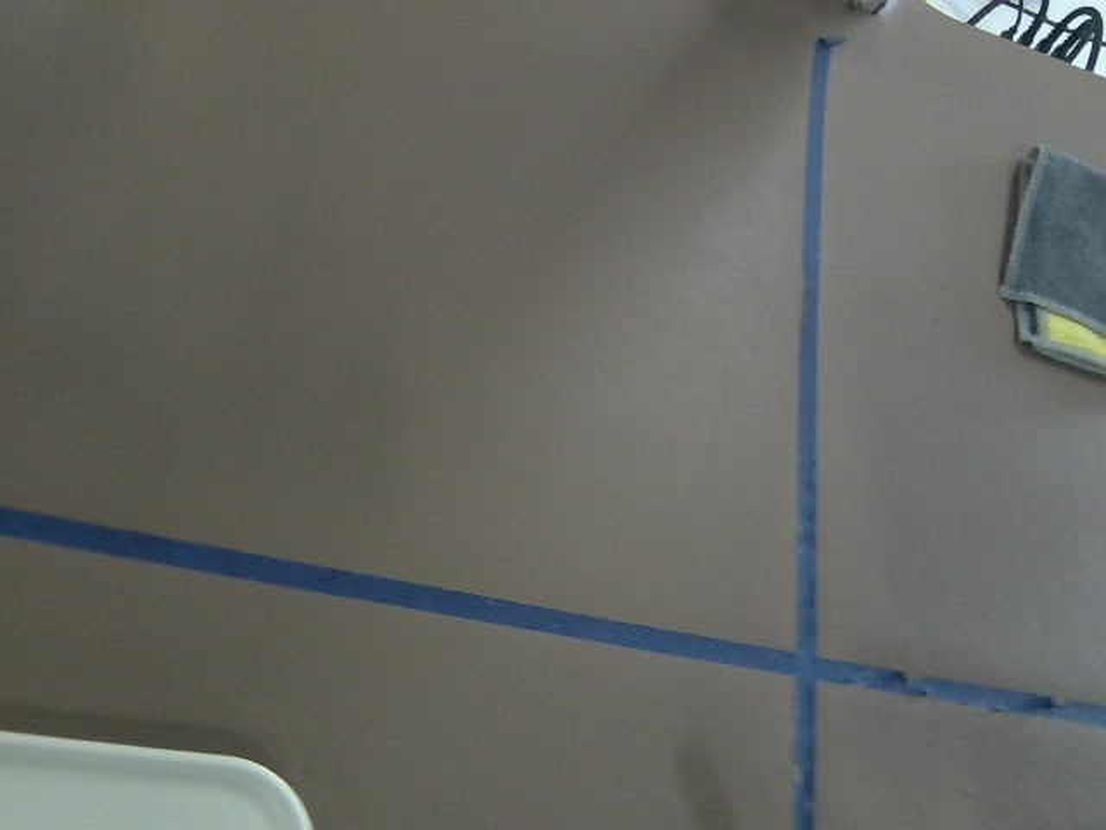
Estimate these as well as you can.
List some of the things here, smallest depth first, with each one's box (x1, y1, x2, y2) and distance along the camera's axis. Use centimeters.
white plastic tray: [0, 731, 311, 830]; 26.9 cm
blue tape: [0, 507, 1106, 728]; 29.0 cm
blue tape: [795, 38, 842, 830]; 35.2 cm
yellow cloth: [1039, 310, 1106, 360]; 43.0 cm
gray cloth: [1001, 147, 1106, 334]; 44.5 cm

